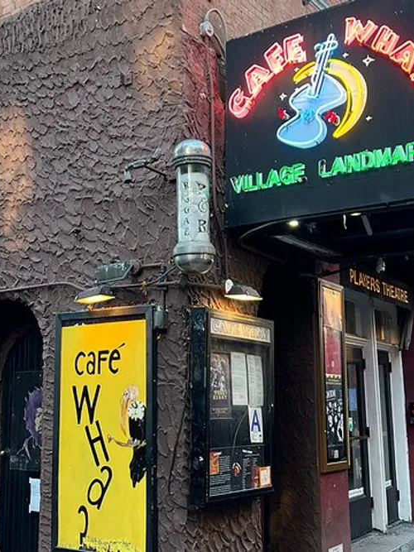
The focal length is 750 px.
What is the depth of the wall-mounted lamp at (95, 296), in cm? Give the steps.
Edges: (74, 300), (113, 292)
Actual span ≈ 32.3 cm
Span in the image = √((113 - 74)² + (300 - 292)²) = 40 px
Distance from the camera = focal length × actual span / span in the image = 750 × 32.3 / 40 = 605.6 cm
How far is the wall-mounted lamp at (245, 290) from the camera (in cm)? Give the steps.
Edges: (223, 285), (262, 299)
Actual span ≈ 33.0 cm
Span in the image = √((262 - 223)² + (299 - 285)²) = 41 px
Distance from the camera = focal length × actual span / span in the image = 750 × 33.0 / 41 = 603.7 cm
